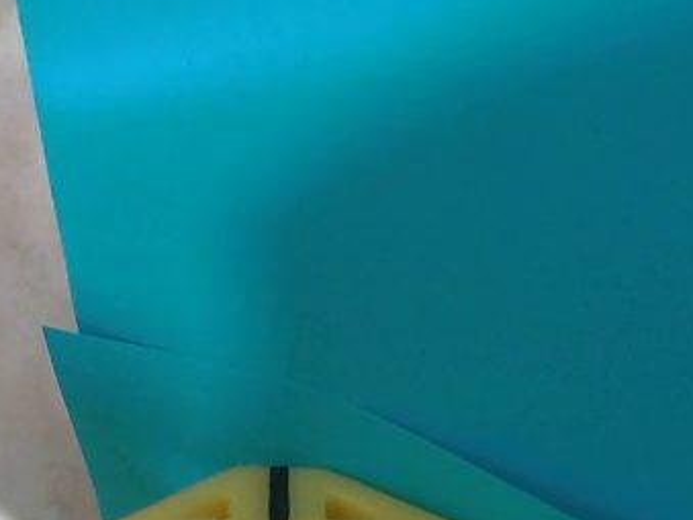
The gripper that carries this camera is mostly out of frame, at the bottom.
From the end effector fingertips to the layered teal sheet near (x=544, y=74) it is 5.8 cm.
